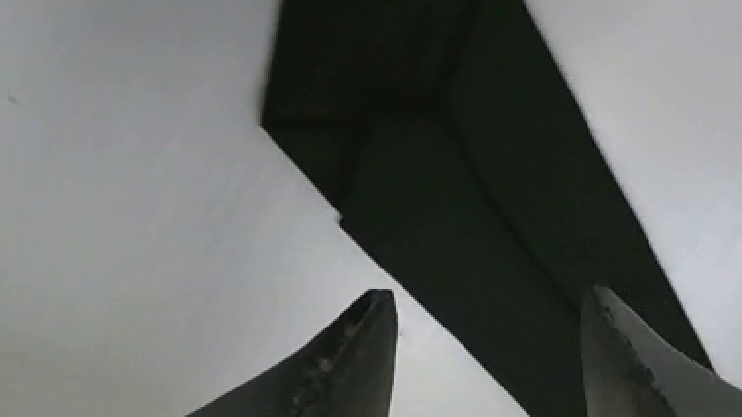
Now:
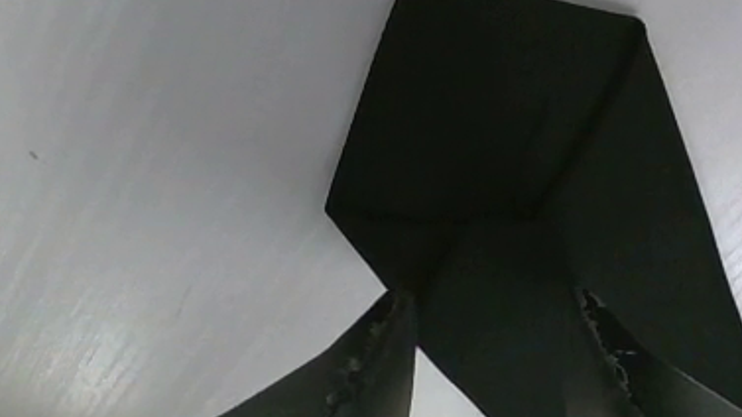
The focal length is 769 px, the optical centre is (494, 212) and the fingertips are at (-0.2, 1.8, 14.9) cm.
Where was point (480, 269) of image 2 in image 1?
[395, 166]
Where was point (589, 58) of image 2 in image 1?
out of view
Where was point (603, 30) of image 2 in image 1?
out of view
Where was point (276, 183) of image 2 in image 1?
[216, 106]
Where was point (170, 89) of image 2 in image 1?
[120, 30]
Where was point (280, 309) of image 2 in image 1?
[232, 219]
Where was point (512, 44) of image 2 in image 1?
out of view
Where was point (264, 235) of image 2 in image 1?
[211, 151]
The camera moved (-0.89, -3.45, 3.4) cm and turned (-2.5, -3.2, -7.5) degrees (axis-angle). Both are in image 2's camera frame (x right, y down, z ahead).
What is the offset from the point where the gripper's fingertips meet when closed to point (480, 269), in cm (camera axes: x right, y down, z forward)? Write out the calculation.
Same point in image 1: (395, 166)
Lens distortion: small
With the camera's turn undone = (395, 166) rotated by (2.5, 3.2, 7.5) degrees = (447, 123)
Disparity in y = 123 - 269 = -146 px
Pixels from centre = 123 - 212 = -89 px
Depth = (focal length · move down - pixels from centre · move ahead) / disparity = (769 · (-3.45) - (-89) · 3.4) / (-146) = (-2653.05 - (-302.6)) / (-146) = -2350.45 / (-146) = 16.1 cm
Right of the camera = (x - centre x) · depth / focal length = (480 - 494) · 16.1 / 769 = -0.3 cm
Down from the camera = (y - centre y) · depth / focal length = (269 - 212) · 16.1 / 769 = 1.2 cm
Offset = (right, down, depth) - fingertips = (-0.3, 1.2, 16.1) - (-0.2, 1.8, 14.9) = (-0.1, -0.6, 1.2) cm
Between the fingers? maybe
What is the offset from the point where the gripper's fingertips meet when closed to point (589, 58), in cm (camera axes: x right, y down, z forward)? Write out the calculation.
Same point in image 1: out of view, so can't triangulate
Depth by eye ≈ 14.1 cm
Right of the camera = (x - centre x) · depth / focal length = (589 - 494) · 14.1 / 769 = 1.7 cm
Down from the camera = (y - centre y) · depth / focal length = (58 - 212) · 14.1 / 769 = -2.8 cm
Offset = (right, down, depth) - fingertips = (1.7, -2.8, 14.1) - (-0.2, 1.8, 14.9) = (1.9, -4.6, -0.8) cm
Between the fingers? no
